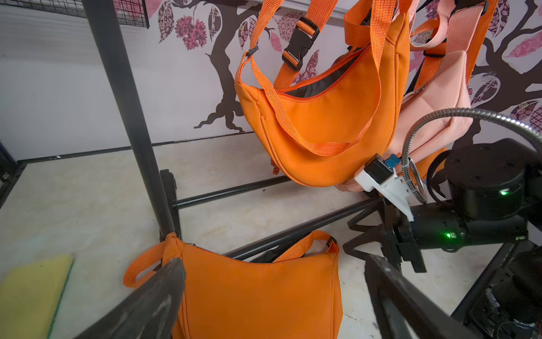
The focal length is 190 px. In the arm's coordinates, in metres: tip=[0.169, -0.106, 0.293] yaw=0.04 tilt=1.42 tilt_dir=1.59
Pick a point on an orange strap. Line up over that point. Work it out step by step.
Orange strap: at (298, 250)
Spot straight below the gripper: below the image
Error right in the image ≈ 0.085 m
Error up in the image ≈ 0.172 m
Image right, in the arm's axes = (cos(yaw), sin(yaw)) = (cos(0.04), sin(0.04)) = (0.999, 0.040)
Image up, in the arm's axes = (-sin(yaw), cos(yaw)) = (-0.040, 0.999)
Move = error right × image right + error up × image up = 0.085 × (0.999, 0.040) + 0.172 × (-0.040, 0.999) = (0.078, 0.175) m
New position = tip + move = (0.169, -0.106) + (0.078, 0.175) = (0.247, 0.069) m
Length of the move = √(0.078² + 0.175²) = 0.192 m
Lined up before the move (within 0.02 m)? 0.192 ≥ 0.02, so no
